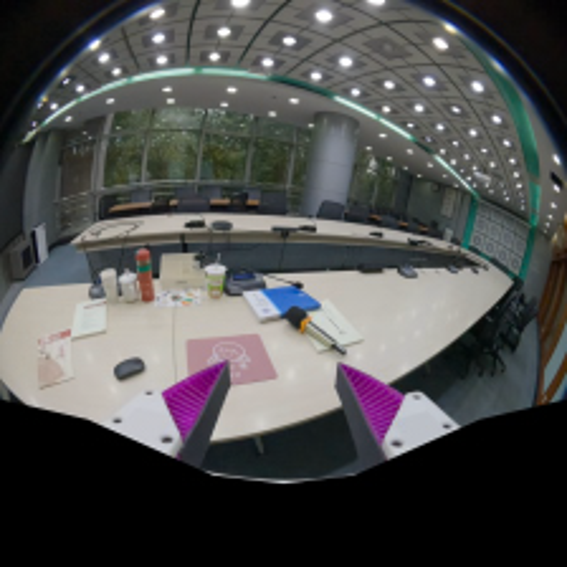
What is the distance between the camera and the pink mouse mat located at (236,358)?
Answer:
2.2 feet
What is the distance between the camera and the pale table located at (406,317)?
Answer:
3.4 feet
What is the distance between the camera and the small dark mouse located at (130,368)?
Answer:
1.6 feet
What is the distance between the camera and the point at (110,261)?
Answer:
5.8 feet
